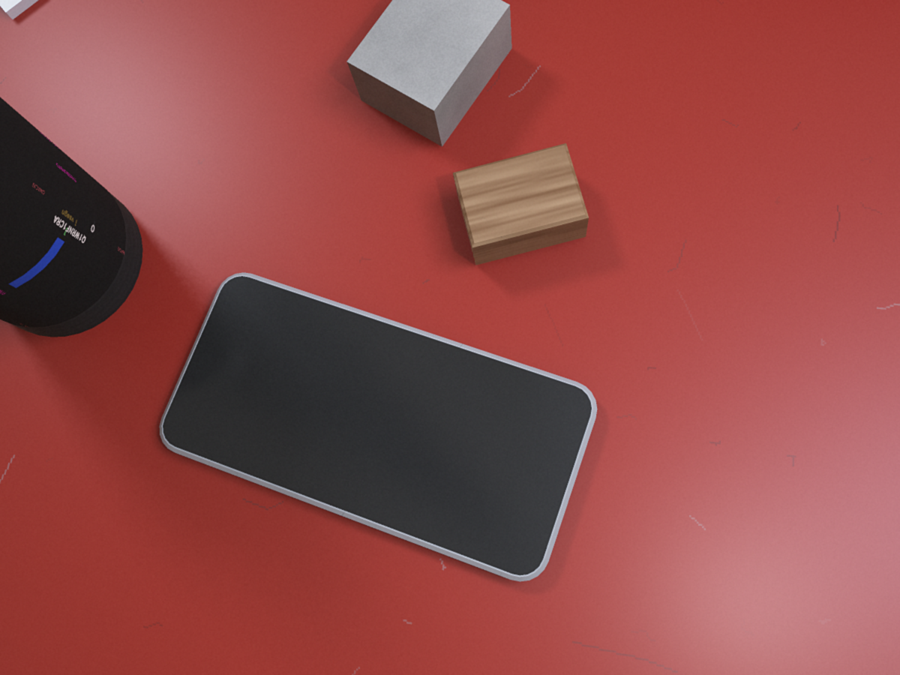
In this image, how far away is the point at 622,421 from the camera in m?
0.31

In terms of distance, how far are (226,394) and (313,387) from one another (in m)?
0.03

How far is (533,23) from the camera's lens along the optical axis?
0.36 m

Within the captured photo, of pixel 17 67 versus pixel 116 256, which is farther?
pixel 17 67

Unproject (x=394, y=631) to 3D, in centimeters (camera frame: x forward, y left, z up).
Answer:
(30.3, 1.9, -10.2)

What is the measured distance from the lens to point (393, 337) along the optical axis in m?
0.32

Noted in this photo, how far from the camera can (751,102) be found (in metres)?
0.34

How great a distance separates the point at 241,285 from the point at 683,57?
19.6 cm

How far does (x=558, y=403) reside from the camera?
0.31 m

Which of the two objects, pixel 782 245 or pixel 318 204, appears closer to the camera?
pixel 782 245

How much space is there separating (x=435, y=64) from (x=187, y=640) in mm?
228

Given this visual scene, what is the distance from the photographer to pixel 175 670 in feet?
1.01

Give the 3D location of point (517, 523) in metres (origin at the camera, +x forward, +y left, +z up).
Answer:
(0.300, -0.023, -0.064)

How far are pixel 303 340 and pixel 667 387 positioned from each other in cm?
13.5

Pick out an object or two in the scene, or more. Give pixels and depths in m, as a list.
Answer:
- phone (382,424): 0.314 m

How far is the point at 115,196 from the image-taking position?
0.36 metres

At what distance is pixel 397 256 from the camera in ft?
1.11

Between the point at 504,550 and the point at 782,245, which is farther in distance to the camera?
the point at 782,245
